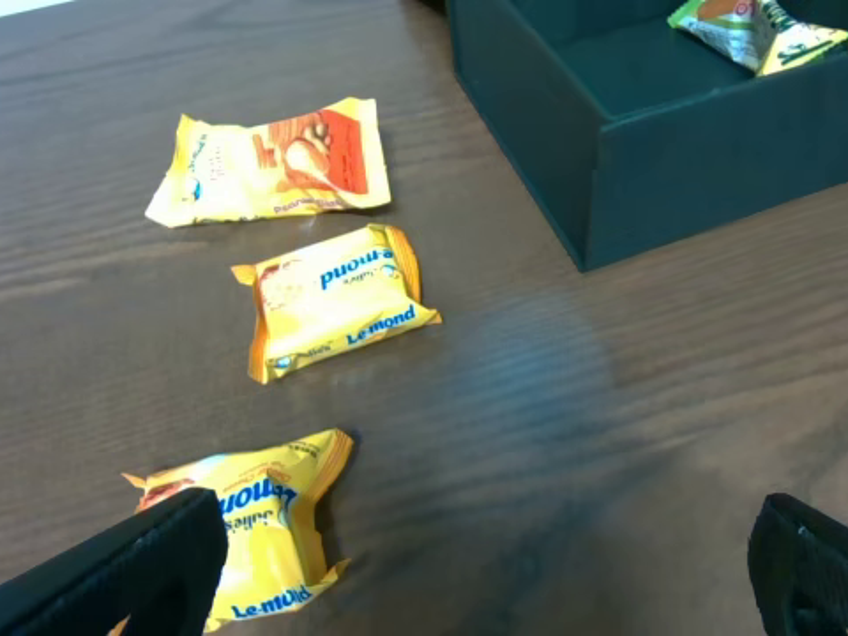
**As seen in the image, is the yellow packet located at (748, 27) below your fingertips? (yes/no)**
No.

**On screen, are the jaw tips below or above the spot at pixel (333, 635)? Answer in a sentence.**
In the image, the jaw tips are above the spot at pixel (333, 635).

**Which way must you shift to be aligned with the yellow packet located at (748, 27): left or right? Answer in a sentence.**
To bring the tool in line with the yellow packet located at (748, 27), nudge it right.

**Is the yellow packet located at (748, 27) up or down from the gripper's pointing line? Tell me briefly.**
Go up.

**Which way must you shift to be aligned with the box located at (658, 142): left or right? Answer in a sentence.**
To bring the tool in line with the box located at (658, 142), nudge it right.

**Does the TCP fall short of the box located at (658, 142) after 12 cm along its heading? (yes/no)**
Yes

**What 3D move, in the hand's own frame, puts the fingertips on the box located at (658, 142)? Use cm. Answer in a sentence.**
The gripper should go 6.5 cm to the right, 3.8 cm up and 14.8 cm forward.

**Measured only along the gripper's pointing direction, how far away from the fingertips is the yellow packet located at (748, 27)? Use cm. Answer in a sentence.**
The yellow packet located at (748, 27) lies ahead of the gripper tips, along the gripper axis, by 29.9 cm.

